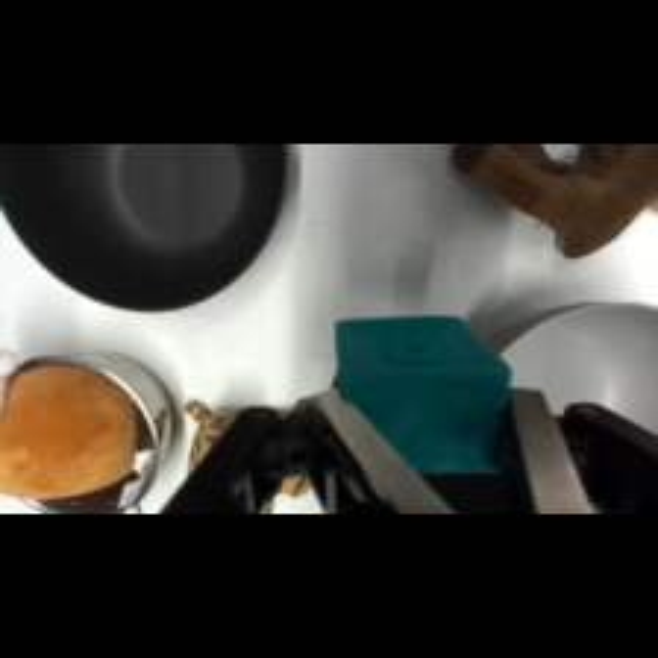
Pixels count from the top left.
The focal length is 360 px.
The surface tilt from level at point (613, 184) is 10 degrees.
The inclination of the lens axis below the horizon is 78 degrees.
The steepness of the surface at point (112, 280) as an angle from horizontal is 68 degrees.
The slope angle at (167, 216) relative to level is 1 degree.
